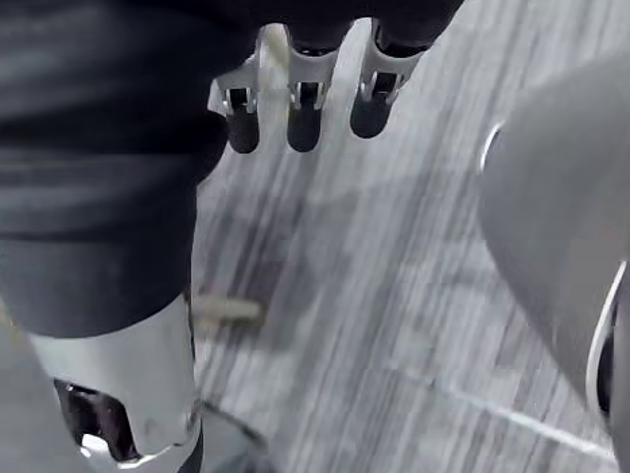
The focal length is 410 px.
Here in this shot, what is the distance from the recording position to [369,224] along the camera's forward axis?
56.9 centimetres

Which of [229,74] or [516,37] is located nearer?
[229,74]

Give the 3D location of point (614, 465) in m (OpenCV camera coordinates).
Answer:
(0.313, 0.241, 0.470)

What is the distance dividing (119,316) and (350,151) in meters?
0.55

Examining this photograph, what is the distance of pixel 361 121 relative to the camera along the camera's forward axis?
18.0cm

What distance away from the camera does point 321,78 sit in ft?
0.46

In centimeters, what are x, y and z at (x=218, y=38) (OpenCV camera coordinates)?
(-1.4, -2.9, 5.9)

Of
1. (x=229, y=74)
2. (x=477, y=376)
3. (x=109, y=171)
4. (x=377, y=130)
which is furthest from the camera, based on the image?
(x=477, y=376)

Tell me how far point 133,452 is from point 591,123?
17.7cm

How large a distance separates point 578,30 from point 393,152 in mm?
253

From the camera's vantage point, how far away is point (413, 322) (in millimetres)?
535

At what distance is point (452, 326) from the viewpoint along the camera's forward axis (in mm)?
524

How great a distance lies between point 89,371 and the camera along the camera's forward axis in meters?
0.07

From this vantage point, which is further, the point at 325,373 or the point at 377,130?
the point at 325,373

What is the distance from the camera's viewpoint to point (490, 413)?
502 mm

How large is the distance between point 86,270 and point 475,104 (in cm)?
57.9

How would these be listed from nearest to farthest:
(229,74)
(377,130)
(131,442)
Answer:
(131,442)
(229,74)
(377,130)

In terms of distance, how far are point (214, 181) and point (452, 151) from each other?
1.156ft

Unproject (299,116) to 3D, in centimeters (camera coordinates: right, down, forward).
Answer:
(-0.6, -4.8, 16.4)

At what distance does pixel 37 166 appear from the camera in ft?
0.17

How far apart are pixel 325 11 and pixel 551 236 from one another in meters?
0.13

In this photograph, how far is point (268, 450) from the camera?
1.822ft

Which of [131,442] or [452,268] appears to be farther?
[452,268]
